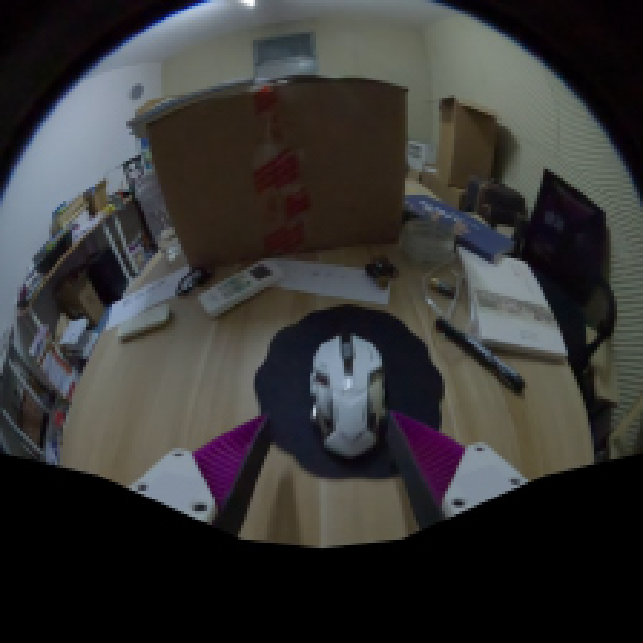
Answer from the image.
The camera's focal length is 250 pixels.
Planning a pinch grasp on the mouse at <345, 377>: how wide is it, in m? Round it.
0.06 meters.
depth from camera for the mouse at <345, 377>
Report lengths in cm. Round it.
22 centimeters.
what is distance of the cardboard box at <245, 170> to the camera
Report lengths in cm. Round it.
32 centimeters.
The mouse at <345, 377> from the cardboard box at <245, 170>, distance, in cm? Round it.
32 centimeters.
